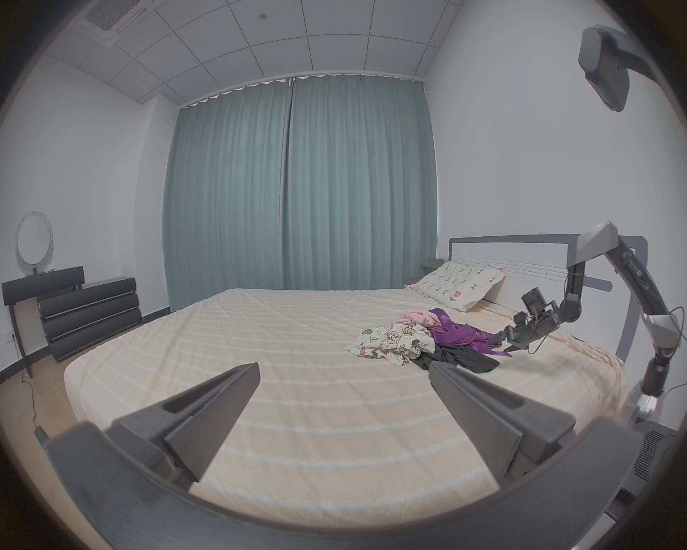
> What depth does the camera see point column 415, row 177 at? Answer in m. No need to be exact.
1.8
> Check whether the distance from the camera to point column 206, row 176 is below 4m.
yes
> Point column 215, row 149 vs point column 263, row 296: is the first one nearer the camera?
no
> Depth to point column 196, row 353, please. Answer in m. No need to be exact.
0.5
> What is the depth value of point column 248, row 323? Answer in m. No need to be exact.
0.8
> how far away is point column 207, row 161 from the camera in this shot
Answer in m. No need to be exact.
1.7
